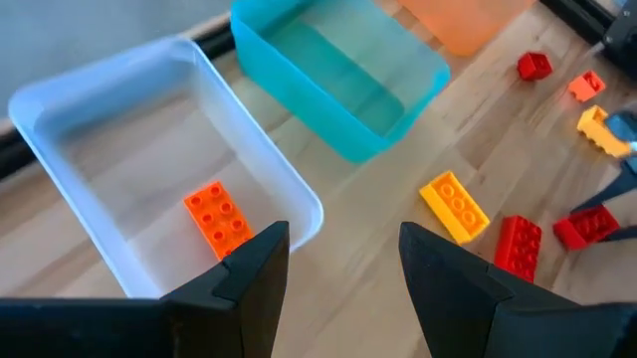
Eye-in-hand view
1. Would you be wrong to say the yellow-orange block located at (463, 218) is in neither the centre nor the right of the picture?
Yes
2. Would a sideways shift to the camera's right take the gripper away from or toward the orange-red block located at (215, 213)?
Away from
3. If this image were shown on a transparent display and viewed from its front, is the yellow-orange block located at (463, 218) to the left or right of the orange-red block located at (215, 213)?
Right
